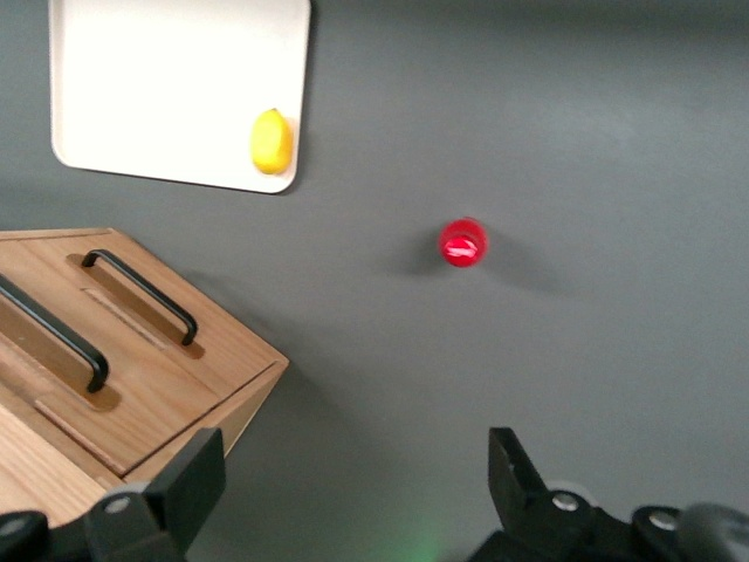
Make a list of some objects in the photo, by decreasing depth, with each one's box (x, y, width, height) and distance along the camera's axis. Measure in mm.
white tray: [49, 0, 262, 193]; 625 mm
yellow lemon: [250, 109, 43, 65]; 567 mm
wooden drawer box: [0, 229, 288, 296]; 453 mm
red cylindrical object: [438, 217, 51, 50]; 419 mm

